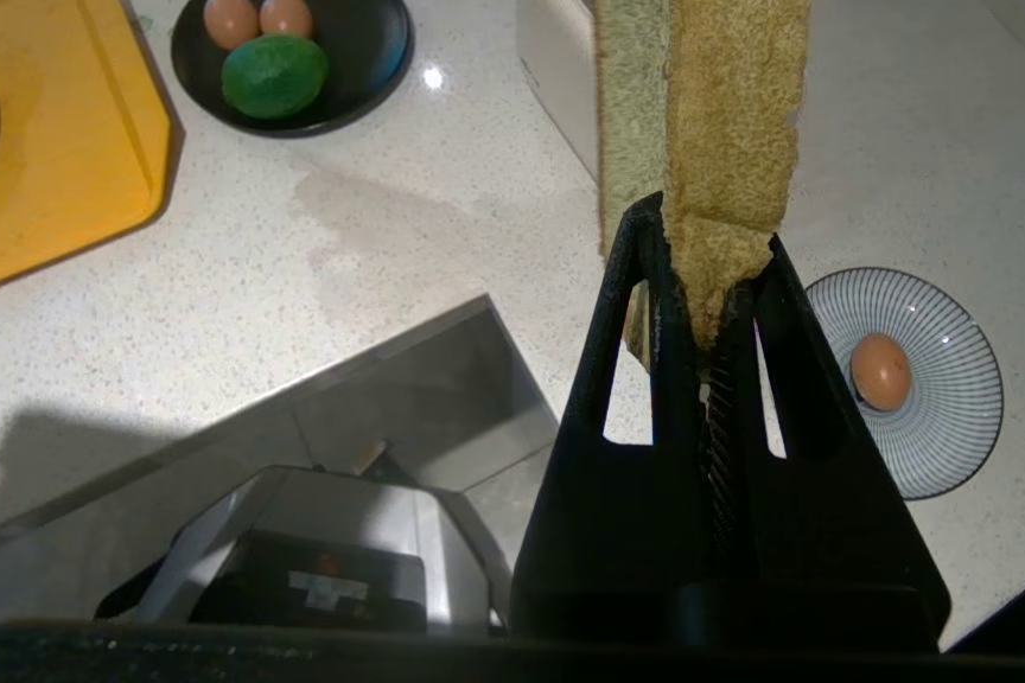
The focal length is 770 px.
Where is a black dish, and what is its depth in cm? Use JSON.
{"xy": [364, 38], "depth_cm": 69.4}
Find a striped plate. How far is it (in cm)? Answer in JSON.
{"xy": [934, 435], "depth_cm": 58.9}
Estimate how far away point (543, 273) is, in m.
0.626
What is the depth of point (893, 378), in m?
0.574
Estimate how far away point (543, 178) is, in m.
0.662
